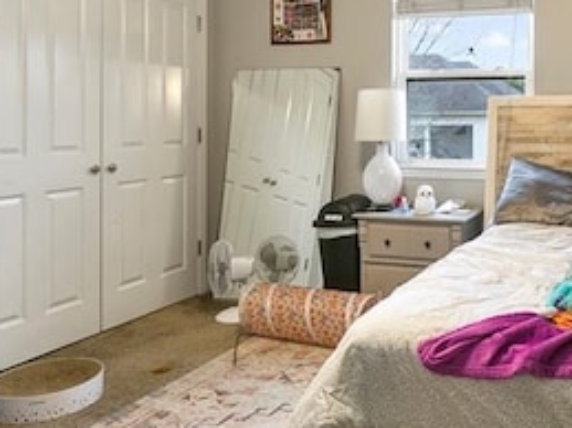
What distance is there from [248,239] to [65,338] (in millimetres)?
1132

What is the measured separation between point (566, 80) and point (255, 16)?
6.90 feet

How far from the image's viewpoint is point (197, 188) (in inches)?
180

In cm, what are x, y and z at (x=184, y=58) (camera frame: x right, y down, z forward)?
(-62, -101, 432)

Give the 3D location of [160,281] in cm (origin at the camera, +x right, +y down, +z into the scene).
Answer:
(-71, 38, 437)

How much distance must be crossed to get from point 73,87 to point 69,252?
86cm

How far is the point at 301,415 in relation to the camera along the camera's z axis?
1.66 meters

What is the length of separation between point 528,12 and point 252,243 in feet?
7.41

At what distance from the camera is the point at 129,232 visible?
4.12m

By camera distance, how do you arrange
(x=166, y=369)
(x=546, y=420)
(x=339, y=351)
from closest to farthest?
(x=546, y=420) → (x=339, y=351) → (x=166, y=369)

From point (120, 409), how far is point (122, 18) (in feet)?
6.85

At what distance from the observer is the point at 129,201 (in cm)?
409

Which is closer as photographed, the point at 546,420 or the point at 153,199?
the point at 546,420

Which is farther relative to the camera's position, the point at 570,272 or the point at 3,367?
the point at 3,367

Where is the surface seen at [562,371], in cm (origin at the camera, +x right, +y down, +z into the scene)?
(60, 34, 137)

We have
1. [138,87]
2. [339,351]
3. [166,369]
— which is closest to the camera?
[339,351]

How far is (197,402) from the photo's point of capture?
2958mm

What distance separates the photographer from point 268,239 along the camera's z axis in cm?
402

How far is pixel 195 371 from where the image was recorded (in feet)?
10.8

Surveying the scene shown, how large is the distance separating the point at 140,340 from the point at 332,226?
1142 millimetres

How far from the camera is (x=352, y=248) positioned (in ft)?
12.4

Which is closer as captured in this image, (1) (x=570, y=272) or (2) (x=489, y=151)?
(1) (x=570, y=272)

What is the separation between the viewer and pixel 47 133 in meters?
3.58
